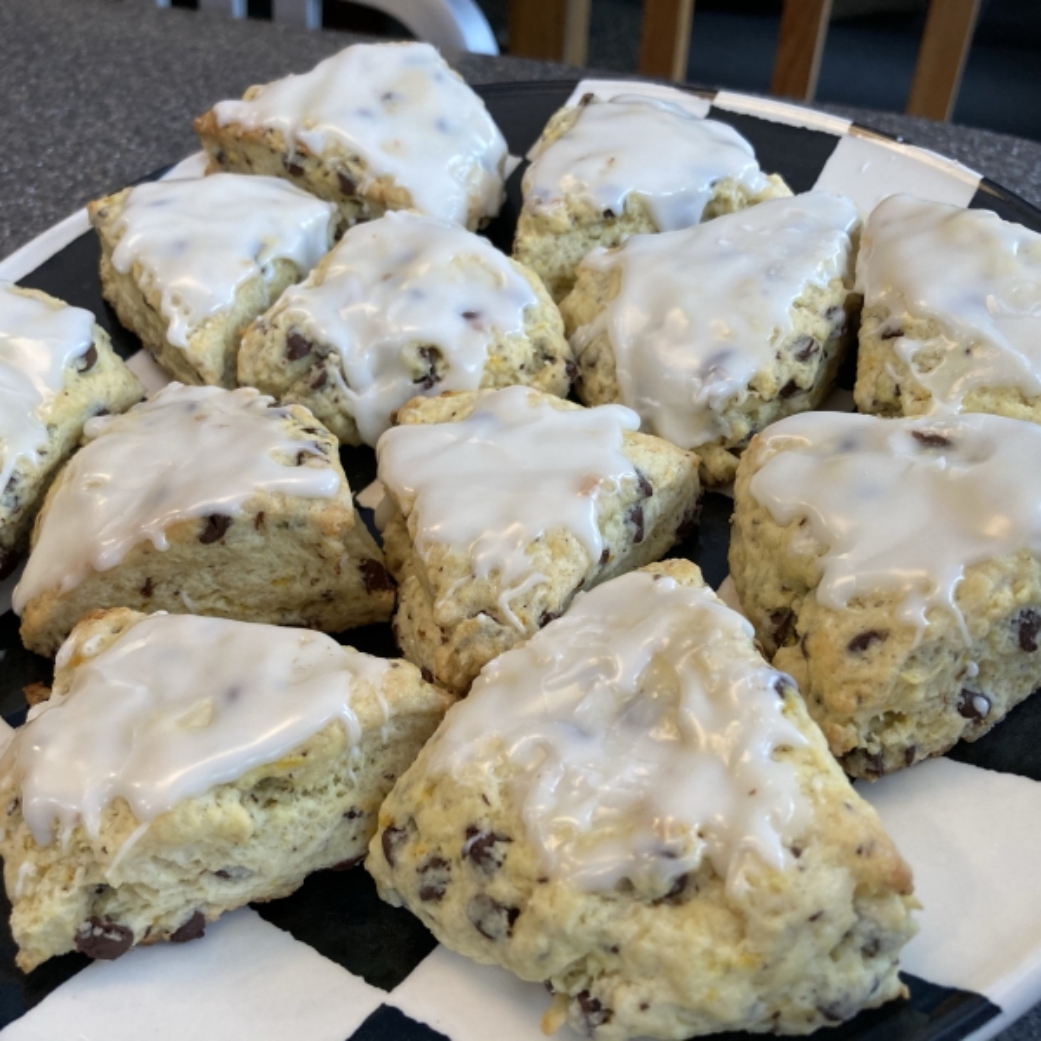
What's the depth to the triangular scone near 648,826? About 0.252 m from the camera.
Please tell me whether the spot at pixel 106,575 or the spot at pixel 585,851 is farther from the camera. It's the spot at pixel 106,575.
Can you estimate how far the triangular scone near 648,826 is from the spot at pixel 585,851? approx 0.010 m
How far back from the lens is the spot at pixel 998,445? 0.295 m, roughly.
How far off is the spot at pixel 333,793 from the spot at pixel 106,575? Looks like 0.066 m.
